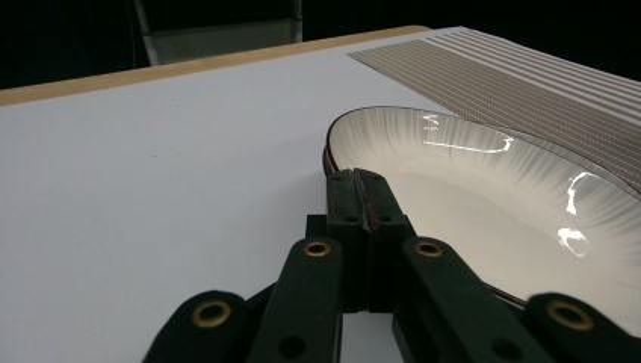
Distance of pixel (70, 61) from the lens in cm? 129.3
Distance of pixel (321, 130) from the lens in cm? 30.9
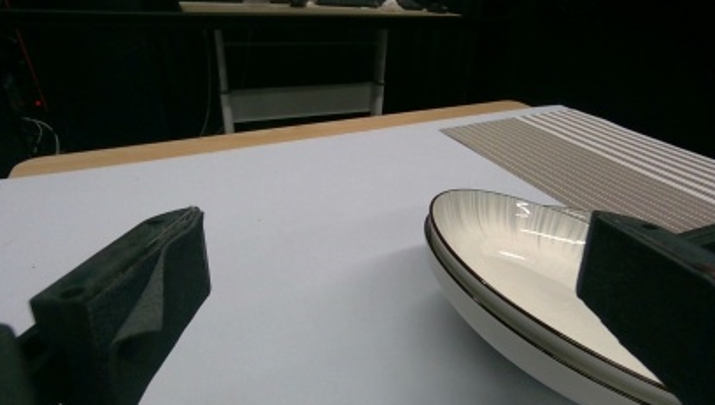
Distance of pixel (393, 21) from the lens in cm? 126.6
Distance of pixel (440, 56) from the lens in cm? 169.3
